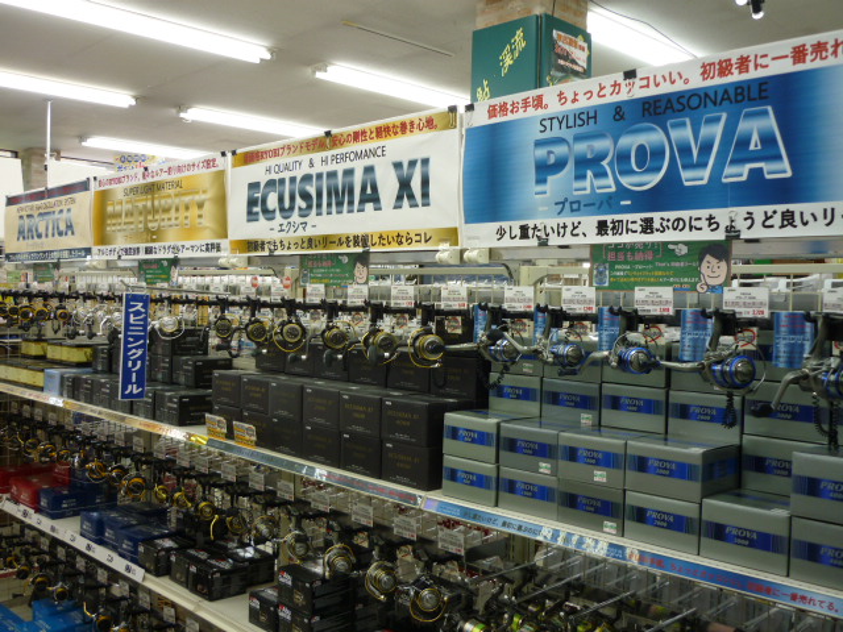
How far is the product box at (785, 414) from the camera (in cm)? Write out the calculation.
Opposite edges: (743, 426), (825, 437)
True size ≈ 14.6 cm
Apparent size = √((825 - 743)² + (437 - 426)²) = 83 px
Focal length ≈ 800 px
Depth = focal length · true size / apparent size = 800 · 14.6 / 83 = 140.7 cm
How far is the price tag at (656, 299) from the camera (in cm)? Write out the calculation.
Opposite edges: (633, 301), (673, 301)
True size ≈ 6.8 cm
Apparent size = 673 - 633 = 40 px
Depth = focal length · true size / apparent size = 800 · 6.8 / 40 = 136.0 cm
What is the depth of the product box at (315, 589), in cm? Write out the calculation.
Opposite edges: (276, 581), (351, 602)
True size ≈ 20.8 cm
Apparent size = √((351 - 276)² + (602 - 581)²) = 78 px
Depth = focal length · true size / apparent size = 800 · 20.8 / 78 = 213.3 cm
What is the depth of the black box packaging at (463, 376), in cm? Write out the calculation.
Opposite edges: (430, 379), (489, 379)
True size ≈ 14.2 cm
Apparent size = 489 - 430 = 59 px
Depth = focal length · true size / apparent size = 800 · 14.2 / 59 = 192.5 cm
